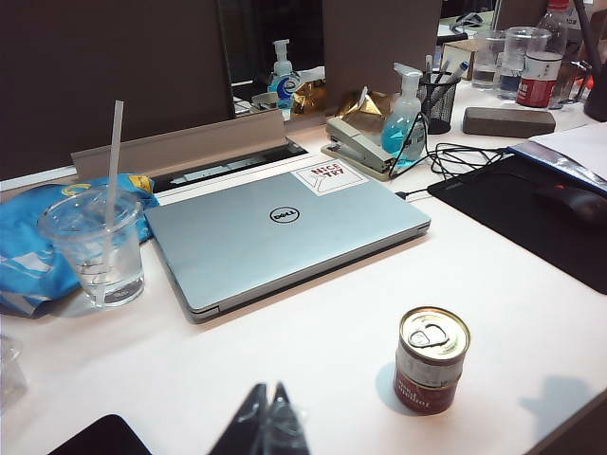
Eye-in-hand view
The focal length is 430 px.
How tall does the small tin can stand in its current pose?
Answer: 71 mm
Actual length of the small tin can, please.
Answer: 86 mm
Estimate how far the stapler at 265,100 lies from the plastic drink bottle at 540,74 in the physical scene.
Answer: 586 mm
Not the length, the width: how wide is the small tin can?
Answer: 50 mm
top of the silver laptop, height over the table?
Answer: 22 mm
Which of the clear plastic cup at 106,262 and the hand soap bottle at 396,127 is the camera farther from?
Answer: the hand soap bottle
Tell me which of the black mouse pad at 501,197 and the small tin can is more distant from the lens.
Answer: the black mouse pad
